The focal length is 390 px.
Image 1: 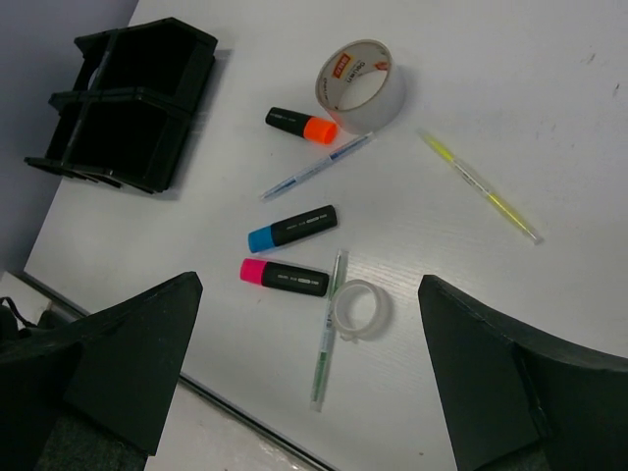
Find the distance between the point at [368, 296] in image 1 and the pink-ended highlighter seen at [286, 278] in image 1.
90 millimeters

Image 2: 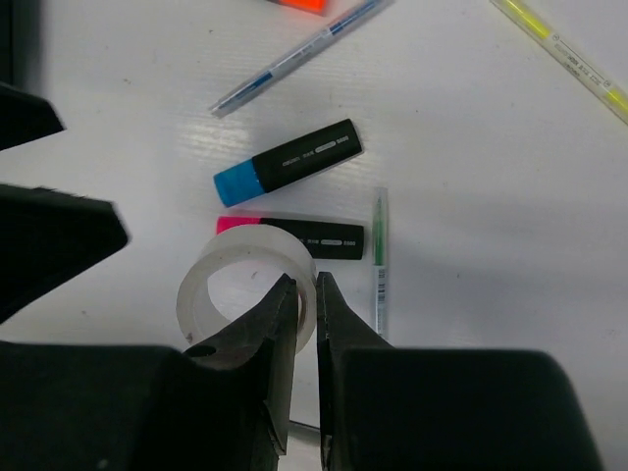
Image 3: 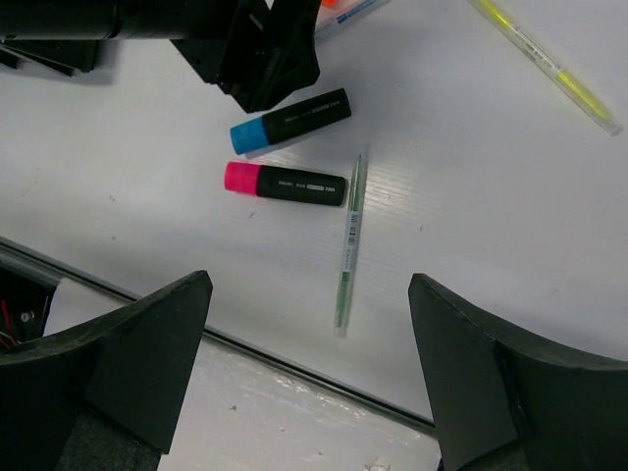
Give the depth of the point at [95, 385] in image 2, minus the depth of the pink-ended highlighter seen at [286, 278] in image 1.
-363 millimeters

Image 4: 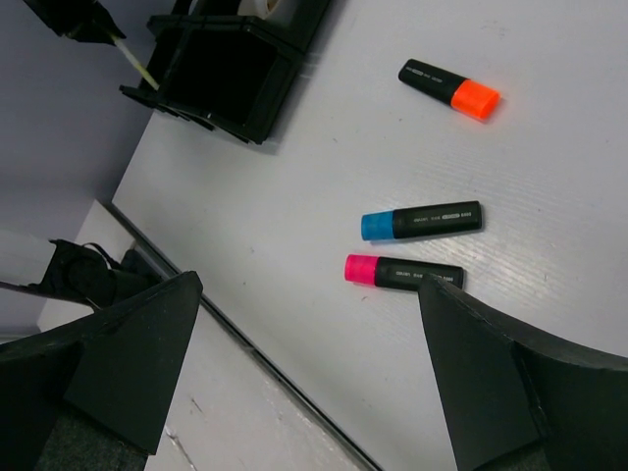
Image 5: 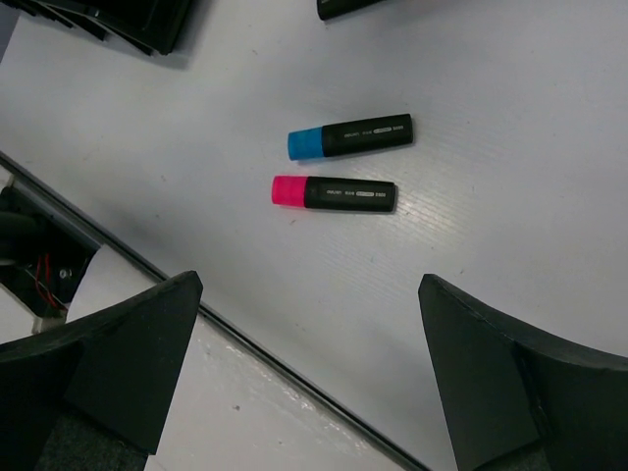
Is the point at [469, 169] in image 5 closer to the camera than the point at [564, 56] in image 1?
Yes

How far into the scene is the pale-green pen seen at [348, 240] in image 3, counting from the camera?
307 millimeters

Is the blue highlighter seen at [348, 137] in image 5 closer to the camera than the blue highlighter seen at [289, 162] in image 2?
No

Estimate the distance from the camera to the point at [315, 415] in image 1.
355 millimeters

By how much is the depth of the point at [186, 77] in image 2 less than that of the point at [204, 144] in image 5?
105 millimeters

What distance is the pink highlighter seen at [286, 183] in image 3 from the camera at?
314 millimeters

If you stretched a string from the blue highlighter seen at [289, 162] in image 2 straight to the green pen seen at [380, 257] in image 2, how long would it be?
89 millimeters

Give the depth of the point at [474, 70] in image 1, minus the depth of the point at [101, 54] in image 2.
76 millimeters

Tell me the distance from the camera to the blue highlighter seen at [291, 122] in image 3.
314 millimeters

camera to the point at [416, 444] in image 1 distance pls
306 millimeters

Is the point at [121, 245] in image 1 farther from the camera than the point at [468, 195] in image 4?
Yes

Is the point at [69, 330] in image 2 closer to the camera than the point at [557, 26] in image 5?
No

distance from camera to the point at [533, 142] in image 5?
270 millimeters

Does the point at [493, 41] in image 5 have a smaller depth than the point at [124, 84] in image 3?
Yes

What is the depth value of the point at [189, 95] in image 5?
403 millimeters

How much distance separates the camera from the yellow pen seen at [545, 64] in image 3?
267 millimeters

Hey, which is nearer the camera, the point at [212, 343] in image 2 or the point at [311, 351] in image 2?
The point at [212, 343] in image 2

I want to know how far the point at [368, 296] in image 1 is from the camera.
354 millimeters

